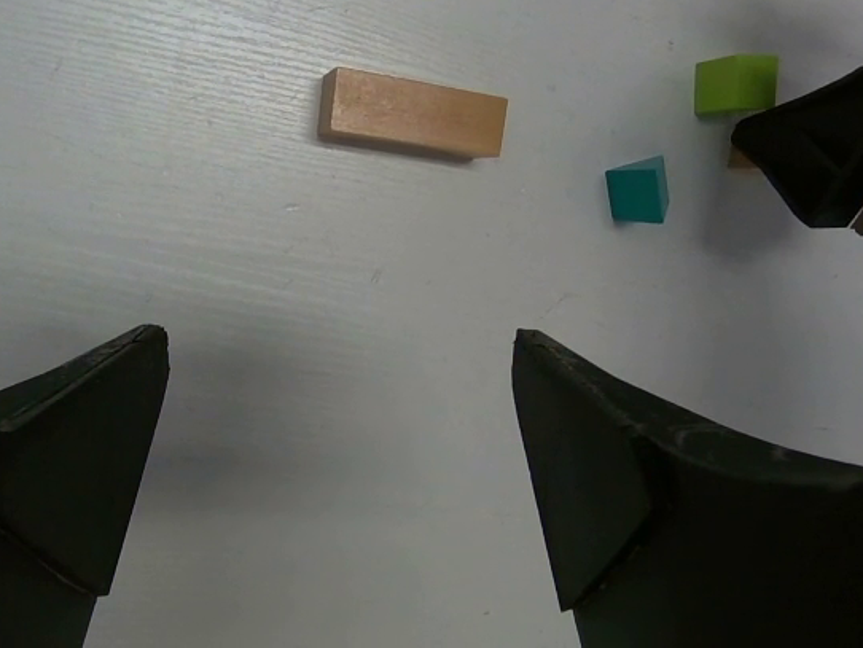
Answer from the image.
> Is 300 mm of forward travel too little to carry the fingertips to the point where they line up with the teal wedge?
[A] No
[B] Yes
A
> To get to the teal wedge in this view, which way must the long tan block at x=413, y=115 slide, left or right?
[A] left
[B] right
B
